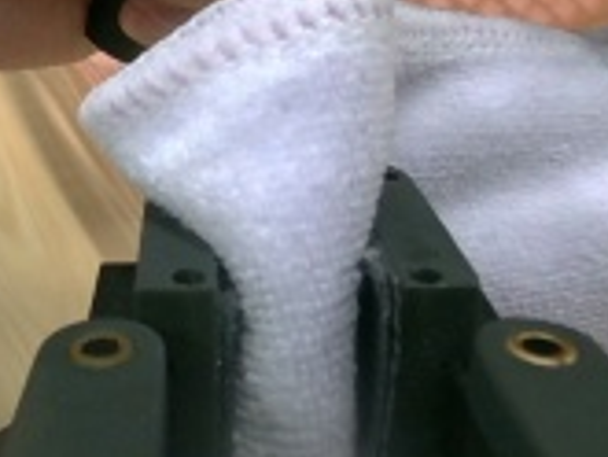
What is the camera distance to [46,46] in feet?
0.60

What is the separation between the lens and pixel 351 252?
8.8cm

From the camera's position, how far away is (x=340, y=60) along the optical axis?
8.8 centimetres

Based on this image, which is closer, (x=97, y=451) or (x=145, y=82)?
(x=97, y=451)

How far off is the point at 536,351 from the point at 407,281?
0.042 feet

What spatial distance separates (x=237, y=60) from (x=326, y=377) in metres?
0.04

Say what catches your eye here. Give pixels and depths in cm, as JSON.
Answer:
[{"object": "towel", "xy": [289, 101], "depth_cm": 8.8}]

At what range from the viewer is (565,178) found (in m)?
0.14

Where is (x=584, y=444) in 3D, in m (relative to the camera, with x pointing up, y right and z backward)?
(-0.016, 0.020, -0.062)

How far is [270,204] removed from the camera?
0.282ft

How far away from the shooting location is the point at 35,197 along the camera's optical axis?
368 millimetres

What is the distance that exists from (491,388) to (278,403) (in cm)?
2.5

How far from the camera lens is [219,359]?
0.08m

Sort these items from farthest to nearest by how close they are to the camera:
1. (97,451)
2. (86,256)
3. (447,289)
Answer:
1. (86,256)
2. (447,289)
3. (97,451)

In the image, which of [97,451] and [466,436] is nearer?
[97,451]

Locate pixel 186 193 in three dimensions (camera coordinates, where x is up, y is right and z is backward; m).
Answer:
(0.004, -0.013, -0.088)

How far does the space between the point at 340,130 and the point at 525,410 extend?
3.6cm

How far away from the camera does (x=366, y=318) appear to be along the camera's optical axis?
8.8cm
